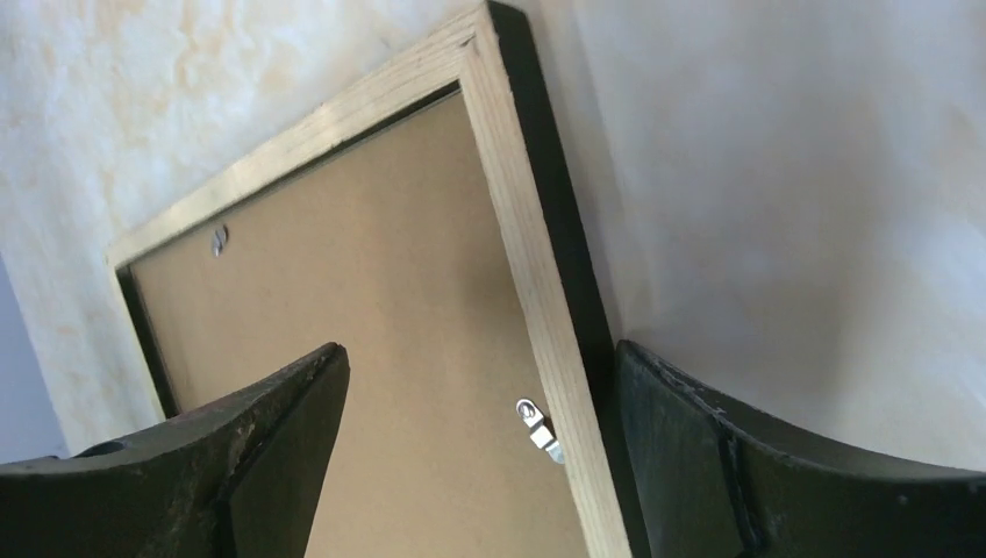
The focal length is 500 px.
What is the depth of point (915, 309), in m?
0.107
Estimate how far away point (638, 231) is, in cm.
13.9
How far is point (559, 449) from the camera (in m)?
0.156
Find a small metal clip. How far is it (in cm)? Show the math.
Location: (538, 423)
Edge pixels: (525, 398), (556, 462)
Apparent size = √((556 - 525)² + (462 - 398)²) = 71 px
Real size ≈ 2.3 cm
Depth = focal length × real size / apparent size = 500 × 2.3 / 71 = 16.2 cm
